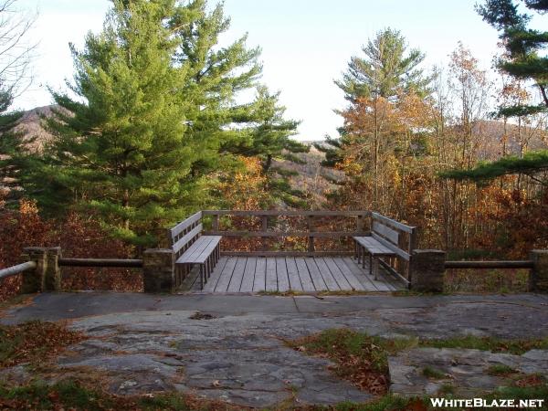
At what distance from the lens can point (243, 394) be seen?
3.77 meters

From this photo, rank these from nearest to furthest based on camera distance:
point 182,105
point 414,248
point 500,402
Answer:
1. point 500,402
2. point 414,248
3. point 182,105

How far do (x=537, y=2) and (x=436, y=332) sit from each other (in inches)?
450

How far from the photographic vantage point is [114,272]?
17.8 m

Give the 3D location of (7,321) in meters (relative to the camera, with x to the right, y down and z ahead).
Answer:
(-3.11, 1.36, 5.96)

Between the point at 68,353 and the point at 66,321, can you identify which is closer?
the point at 68,353

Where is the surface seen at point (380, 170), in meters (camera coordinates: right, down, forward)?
(4.36, -1.44, 20.94)

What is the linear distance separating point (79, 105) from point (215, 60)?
7543mm

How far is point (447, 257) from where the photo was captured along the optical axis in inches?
644

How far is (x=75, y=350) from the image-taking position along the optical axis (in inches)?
189

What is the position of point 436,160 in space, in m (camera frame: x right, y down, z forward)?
(7.49, -2.09, 23.58)

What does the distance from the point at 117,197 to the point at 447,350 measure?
17071 millimetres

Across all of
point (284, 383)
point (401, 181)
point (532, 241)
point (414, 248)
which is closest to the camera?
point (284, 383)

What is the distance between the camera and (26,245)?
14.8m

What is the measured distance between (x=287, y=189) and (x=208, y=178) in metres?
9.02

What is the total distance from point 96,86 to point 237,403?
52.4ft

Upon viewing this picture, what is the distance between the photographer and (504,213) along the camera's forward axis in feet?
58.1

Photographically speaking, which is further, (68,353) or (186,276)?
(186,276)

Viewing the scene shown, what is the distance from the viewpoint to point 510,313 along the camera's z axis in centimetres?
623

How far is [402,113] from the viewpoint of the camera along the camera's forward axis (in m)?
23.5

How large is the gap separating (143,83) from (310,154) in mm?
22293

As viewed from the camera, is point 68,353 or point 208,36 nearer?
point 68,353

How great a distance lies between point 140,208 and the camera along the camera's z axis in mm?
19484
